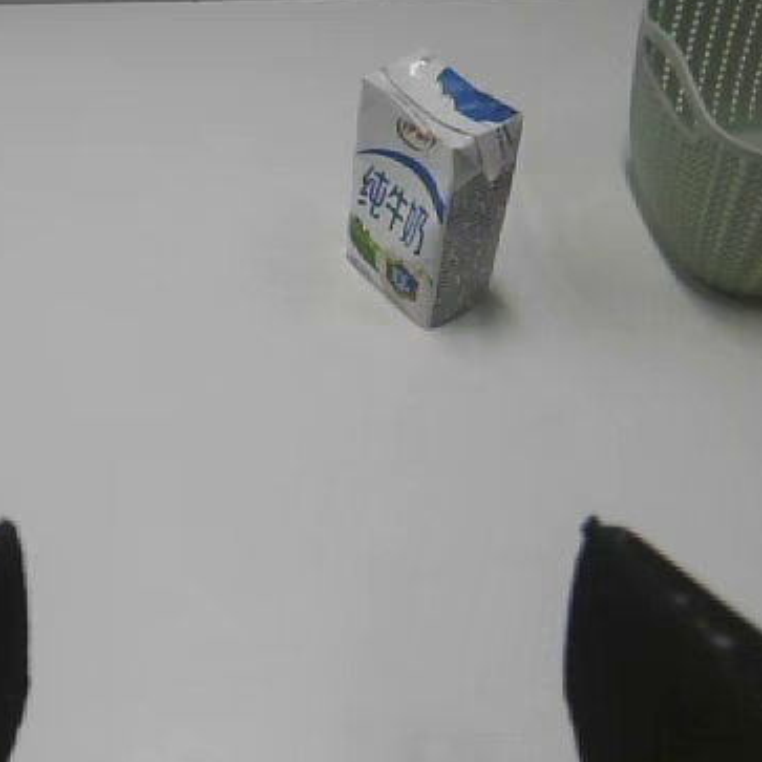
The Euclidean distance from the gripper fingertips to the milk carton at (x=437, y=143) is three hundred thirty-one millimetres.
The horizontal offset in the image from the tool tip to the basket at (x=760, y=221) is two hundred four millimetres right.
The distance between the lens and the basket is four hundred forty-nine millimetres.
